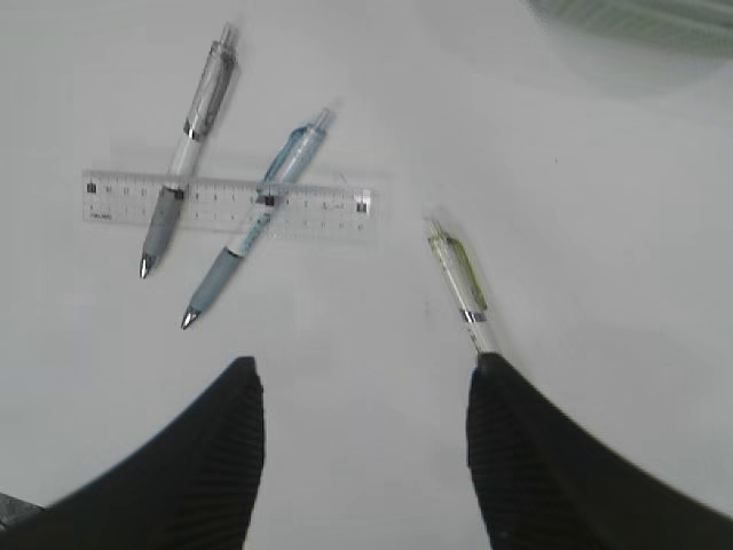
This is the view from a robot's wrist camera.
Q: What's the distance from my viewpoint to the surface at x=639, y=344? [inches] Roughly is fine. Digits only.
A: 12
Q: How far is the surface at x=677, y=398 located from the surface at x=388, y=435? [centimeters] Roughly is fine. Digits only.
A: 16
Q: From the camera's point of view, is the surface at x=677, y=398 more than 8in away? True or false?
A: true
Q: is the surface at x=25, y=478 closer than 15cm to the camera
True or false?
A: false
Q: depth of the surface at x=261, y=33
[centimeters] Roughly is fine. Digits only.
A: 30
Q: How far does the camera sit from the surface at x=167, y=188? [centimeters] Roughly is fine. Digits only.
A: 31
